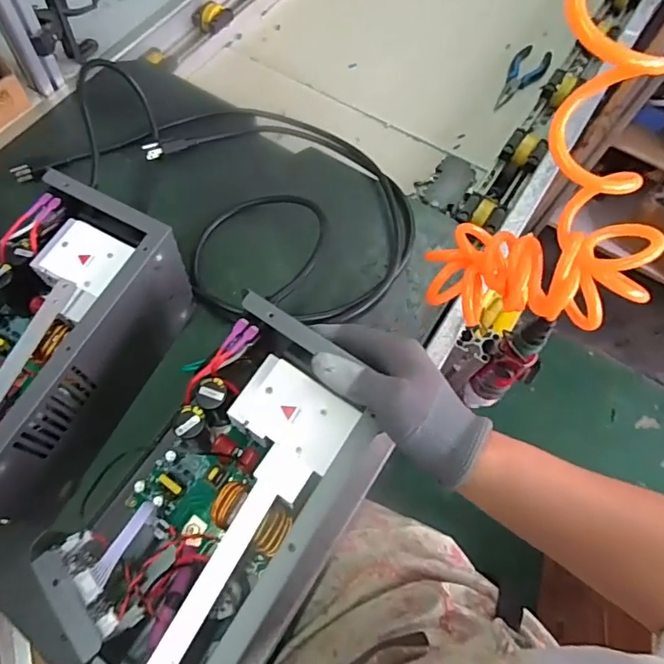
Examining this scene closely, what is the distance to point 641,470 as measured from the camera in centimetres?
132.8

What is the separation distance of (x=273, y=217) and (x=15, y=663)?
1.695 ft

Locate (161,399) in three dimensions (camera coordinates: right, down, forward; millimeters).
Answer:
(-186, 69, 523)

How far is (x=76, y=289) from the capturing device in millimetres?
382

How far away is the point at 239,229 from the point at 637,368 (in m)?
1.188

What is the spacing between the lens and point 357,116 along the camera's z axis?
2.573 feet

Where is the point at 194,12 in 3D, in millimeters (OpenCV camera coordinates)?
(-233, -541, 766)

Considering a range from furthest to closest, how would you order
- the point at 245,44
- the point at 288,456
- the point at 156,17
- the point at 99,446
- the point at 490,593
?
the point at 245,44
the point at 156,17
the point at 490,593
the point at 99,446
the point at 288,456

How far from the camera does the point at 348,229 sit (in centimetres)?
60.3

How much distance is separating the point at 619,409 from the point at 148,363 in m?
1.224

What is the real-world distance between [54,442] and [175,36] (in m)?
0.683

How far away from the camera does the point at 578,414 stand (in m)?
1.355

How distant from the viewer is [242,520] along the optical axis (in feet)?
1.114

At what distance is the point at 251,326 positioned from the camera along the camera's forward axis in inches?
15.35

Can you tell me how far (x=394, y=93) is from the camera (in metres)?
0.802

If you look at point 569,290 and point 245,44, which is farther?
point 245,44

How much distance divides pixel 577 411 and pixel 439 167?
0.858 meters

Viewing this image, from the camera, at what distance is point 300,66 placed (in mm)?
812

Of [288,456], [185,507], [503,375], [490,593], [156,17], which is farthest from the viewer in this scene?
[156,17]

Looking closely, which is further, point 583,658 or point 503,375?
point 503,375

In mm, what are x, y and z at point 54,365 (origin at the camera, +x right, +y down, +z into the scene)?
(-208, 24, 350)

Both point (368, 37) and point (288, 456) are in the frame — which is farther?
point (368, 37)

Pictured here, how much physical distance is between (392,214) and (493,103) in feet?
1.140
